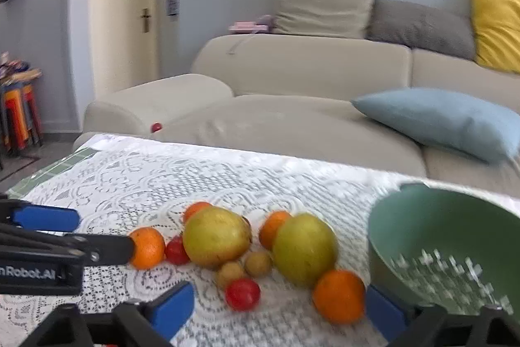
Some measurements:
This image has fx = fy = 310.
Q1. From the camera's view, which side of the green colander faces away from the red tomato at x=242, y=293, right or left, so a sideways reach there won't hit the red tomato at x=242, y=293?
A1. right

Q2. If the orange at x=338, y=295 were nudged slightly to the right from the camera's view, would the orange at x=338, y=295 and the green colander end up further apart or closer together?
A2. closer together

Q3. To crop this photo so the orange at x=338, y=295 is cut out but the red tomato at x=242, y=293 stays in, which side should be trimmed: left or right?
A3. right

